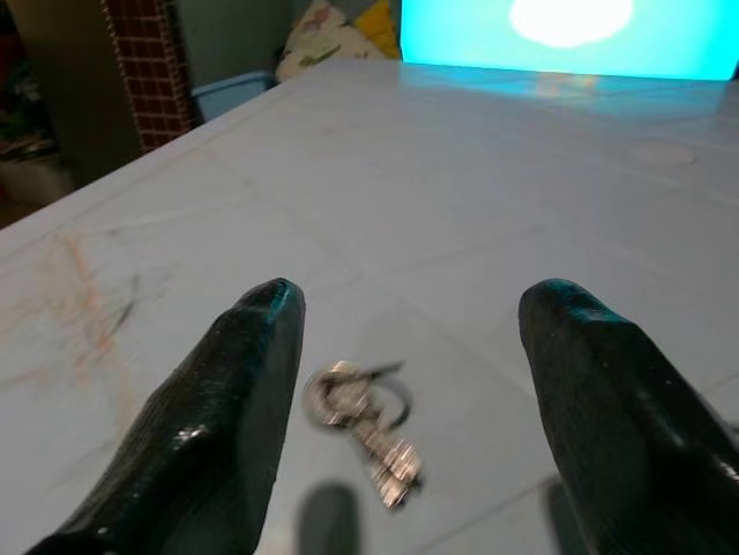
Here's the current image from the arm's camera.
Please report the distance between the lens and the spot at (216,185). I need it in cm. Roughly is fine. 31 cm
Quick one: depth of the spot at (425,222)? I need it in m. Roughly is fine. 0.26 m
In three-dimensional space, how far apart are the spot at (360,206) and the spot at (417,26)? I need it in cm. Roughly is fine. 88 cm
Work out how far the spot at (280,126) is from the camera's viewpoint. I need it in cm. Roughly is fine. 43 cm
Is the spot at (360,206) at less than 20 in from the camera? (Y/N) Y
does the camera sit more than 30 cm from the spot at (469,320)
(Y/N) N
